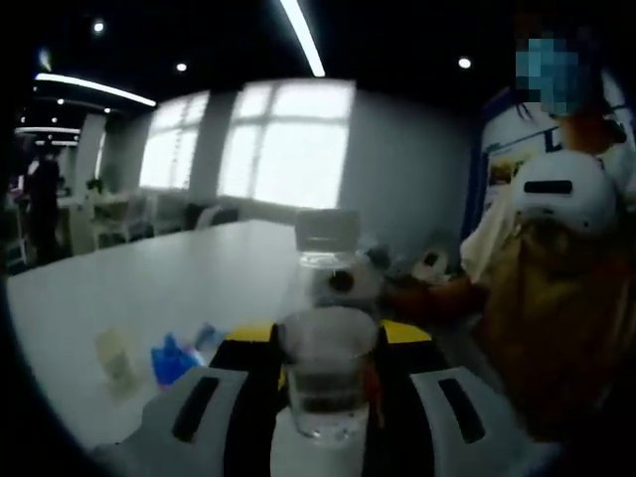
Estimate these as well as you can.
range to the point at 191,125 (meters): 2.6
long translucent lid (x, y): no long translucent lid visible
the point at 288,146 distance to camera (meters): 2.5
